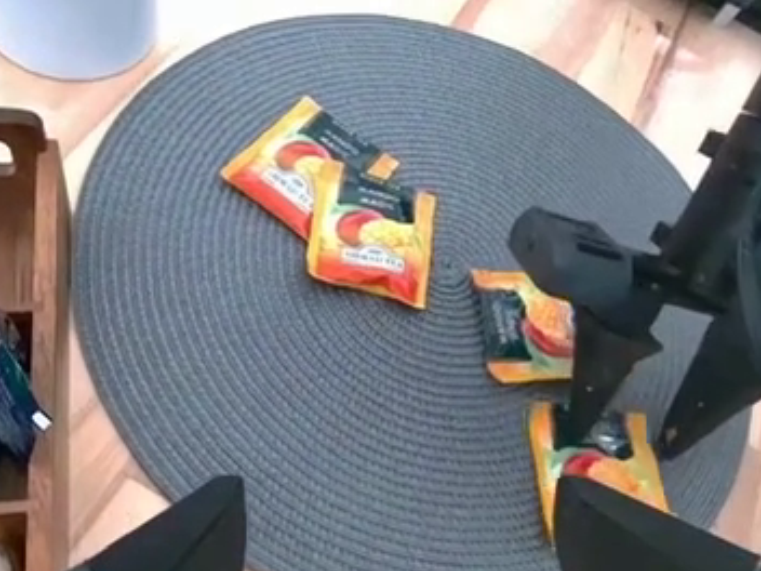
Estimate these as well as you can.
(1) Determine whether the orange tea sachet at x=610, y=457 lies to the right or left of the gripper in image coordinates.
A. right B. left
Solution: A
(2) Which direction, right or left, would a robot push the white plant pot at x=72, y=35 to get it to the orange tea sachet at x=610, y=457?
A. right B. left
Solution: A
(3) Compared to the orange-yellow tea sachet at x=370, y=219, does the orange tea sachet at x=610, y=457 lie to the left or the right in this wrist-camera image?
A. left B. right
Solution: B
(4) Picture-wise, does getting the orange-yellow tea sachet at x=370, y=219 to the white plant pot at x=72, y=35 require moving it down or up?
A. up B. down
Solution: A
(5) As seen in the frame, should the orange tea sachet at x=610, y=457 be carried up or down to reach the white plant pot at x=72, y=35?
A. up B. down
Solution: A
